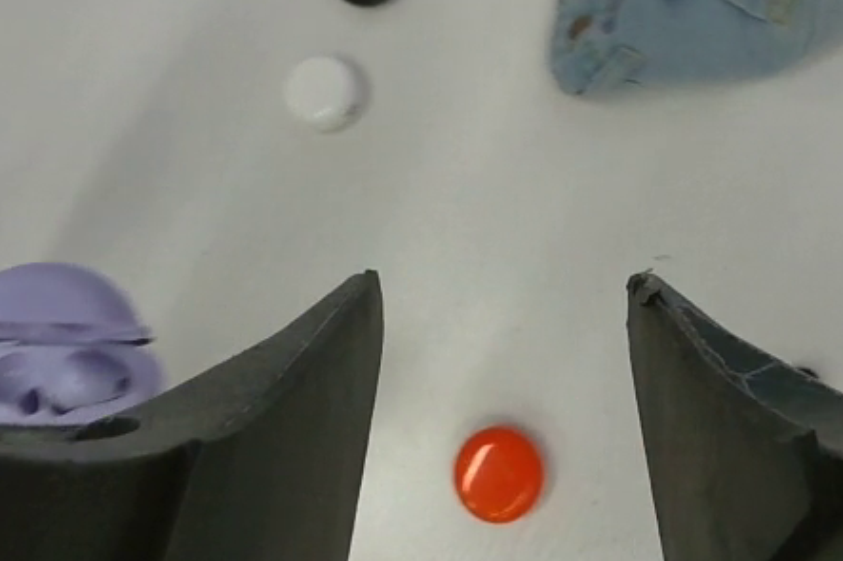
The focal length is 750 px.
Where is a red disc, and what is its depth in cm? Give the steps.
Location: (499, 466)
Opposite edges: (499, 426), (499, 522)
Size in the image = 522 - 426 = 96 px
Physical size ~ 4.8 cm
Depth = focal length * physical size / size in the image = 750 * 4.8 / 96 = 37.5 cm
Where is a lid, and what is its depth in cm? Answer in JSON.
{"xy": [42, 301], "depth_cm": 17.9}
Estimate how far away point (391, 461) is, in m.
0.417
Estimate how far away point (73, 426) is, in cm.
18.8
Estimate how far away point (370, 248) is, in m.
0.448
